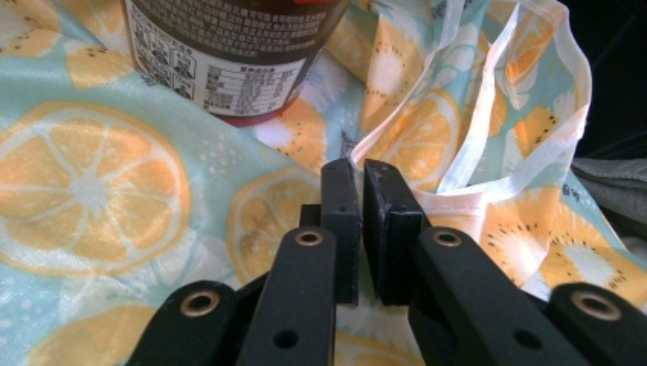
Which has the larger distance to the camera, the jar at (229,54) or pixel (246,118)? Pixel (246,118).
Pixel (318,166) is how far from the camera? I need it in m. ~0.125m.
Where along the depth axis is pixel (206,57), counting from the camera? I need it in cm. ~8.7cm.
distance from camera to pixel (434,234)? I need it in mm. ~73mm.
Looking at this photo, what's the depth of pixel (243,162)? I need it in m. ~0.102m.
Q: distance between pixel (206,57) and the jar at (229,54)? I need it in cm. ~0.7cm.
